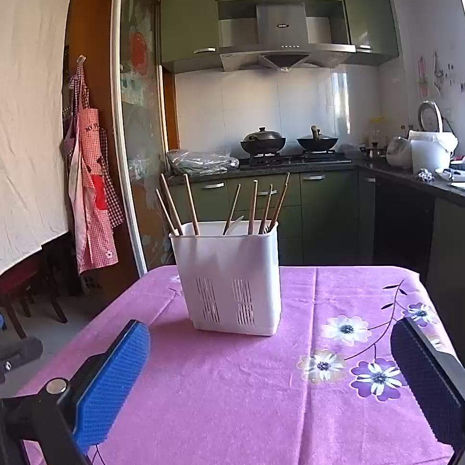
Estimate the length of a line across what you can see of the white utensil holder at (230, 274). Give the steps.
Actual size ≈ 14.1 cm
Edge pixels: (180, 281), (279, 276)
Size in pixels = sqrt((279 - 180)^2 + (281 - 276)^2) = 99 px
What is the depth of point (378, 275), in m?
0.558
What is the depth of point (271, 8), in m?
1.669
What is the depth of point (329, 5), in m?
1.701
